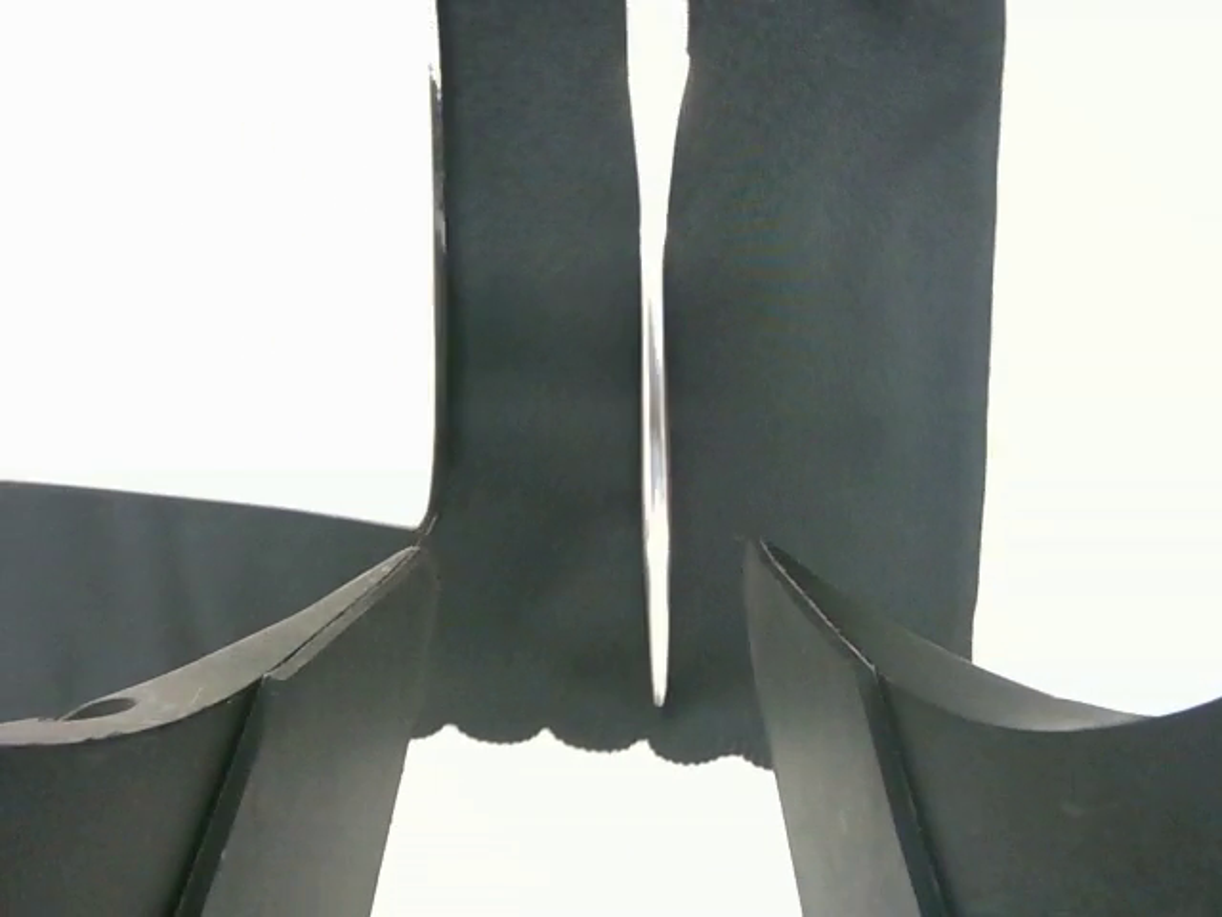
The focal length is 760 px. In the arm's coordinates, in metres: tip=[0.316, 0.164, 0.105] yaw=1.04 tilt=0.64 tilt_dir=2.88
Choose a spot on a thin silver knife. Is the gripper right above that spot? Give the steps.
Thin silver knife: pixel (655, 516)
Spot straight below the gripper: (648, 462)
Gap right in the picture ≈ 0.002 m
Gap up in the picture ≈ -0.017 m
Picture right, in the arm's axes = (cos(yaw), sin(yaw)) = (cos(1.04), sin(1.04)) = (0.506, 0.862)
Picture up, in the arm's axes = (-sin(yaw), cos(yaw)) = (-0.862, 0.506)
Move = gap right * picture right + gap up * picture up = 0.002 * (0.506, 0.862) + (-0.017) * (-0.862, 0.506) = (0.016, -0.007) m
Goal = tip + move = (0.316, 0.164) + (0.016, -0.007) = (0.332, 0.157) m
Length of the move = sqrt(0.016^2 + (-0.007)^2) = 0.017 m
Lined up (within 0.02 m)? 0.017 < 0.02, so yes
